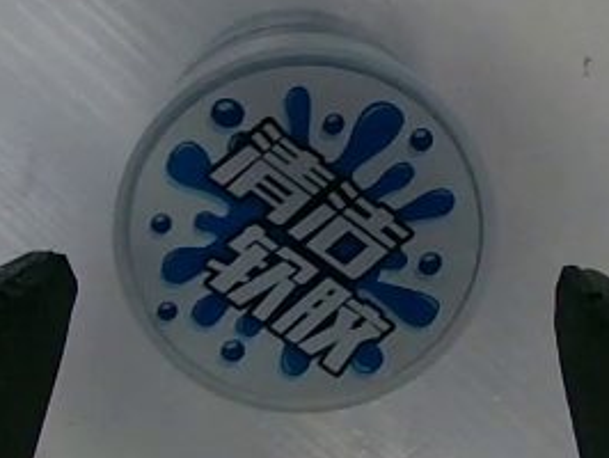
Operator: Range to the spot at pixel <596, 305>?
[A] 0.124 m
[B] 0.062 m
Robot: [A] 0.124 m
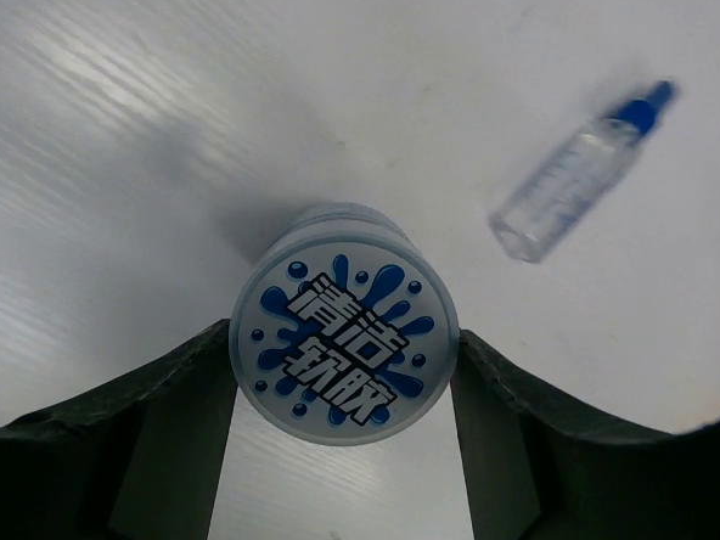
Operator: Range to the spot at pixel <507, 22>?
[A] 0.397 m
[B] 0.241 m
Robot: [B] 0.241 m
